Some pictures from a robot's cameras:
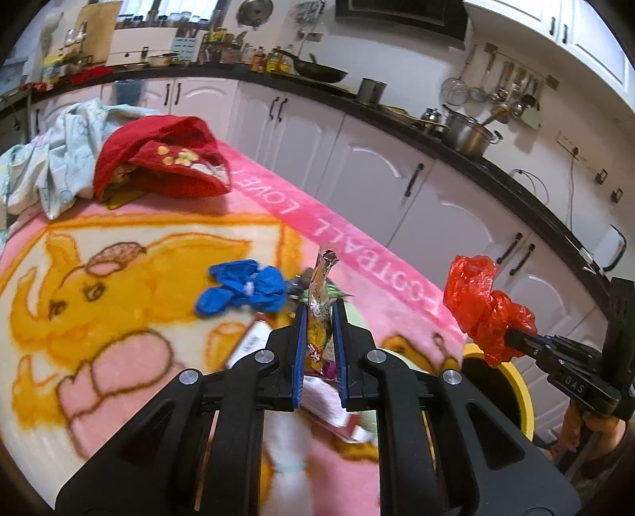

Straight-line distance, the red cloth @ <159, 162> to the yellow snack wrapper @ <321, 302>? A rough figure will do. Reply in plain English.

Looks like 11 inches.

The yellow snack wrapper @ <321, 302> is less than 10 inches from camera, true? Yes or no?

yes

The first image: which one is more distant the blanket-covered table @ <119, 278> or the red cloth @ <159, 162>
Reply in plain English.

The red cloth is more distant.

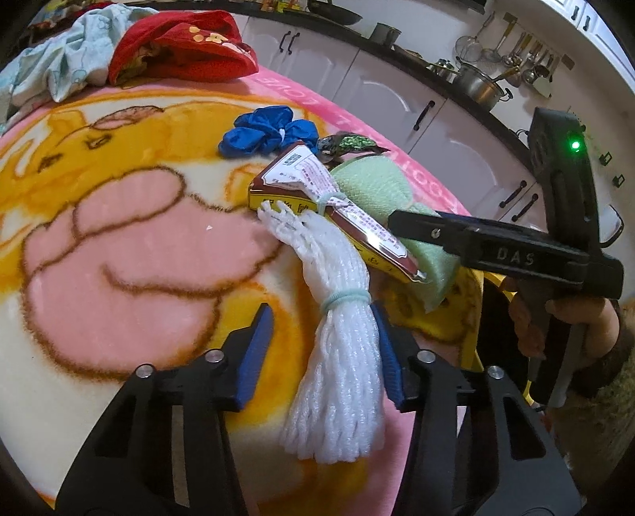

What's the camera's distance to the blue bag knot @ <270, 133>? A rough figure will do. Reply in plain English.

About 7 inches.

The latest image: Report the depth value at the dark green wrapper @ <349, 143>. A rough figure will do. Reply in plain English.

The camera is 8 inches from the dark green wrapper @ <349, 143>.

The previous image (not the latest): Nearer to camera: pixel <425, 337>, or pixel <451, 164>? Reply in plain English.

Pixel <425, 337> is the nearer one.

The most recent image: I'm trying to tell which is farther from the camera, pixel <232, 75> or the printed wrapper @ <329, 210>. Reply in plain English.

Pixel <232, 75> is deeper.

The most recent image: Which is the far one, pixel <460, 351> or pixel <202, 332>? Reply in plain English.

That's pixel <460, 351>.

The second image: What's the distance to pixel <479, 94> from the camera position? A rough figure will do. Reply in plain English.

It's roughly 28 inches from the lens.

